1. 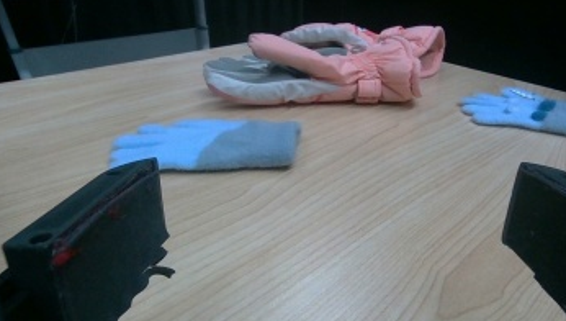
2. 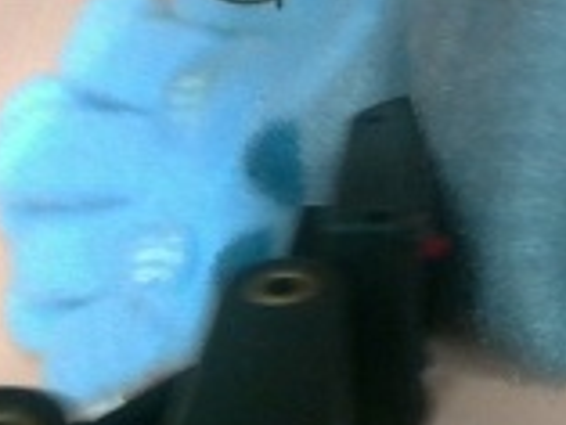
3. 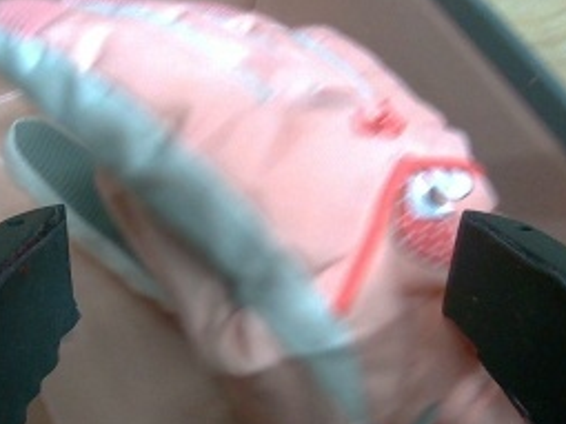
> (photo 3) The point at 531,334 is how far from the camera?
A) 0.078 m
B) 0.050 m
A
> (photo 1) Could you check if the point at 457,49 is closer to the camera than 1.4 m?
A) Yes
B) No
A
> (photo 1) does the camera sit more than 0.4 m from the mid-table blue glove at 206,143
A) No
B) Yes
A
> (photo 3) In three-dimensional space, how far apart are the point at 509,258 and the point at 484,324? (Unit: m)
0.014 m.
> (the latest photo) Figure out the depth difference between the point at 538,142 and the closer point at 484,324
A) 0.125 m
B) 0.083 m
B
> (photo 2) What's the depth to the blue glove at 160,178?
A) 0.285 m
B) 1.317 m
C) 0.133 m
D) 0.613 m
C
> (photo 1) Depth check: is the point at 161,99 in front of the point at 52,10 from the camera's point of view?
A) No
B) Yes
B
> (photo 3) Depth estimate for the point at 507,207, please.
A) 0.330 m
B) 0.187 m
B
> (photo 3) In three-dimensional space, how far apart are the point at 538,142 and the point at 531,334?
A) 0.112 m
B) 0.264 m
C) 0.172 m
A
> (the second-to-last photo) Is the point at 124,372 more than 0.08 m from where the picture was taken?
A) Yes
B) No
A
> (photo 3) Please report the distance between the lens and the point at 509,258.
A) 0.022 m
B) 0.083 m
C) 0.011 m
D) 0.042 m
B
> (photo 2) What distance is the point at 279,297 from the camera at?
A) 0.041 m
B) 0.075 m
B
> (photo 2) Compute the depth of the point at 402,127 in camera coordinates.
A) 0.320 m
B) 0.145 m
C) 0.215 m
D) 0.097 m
D
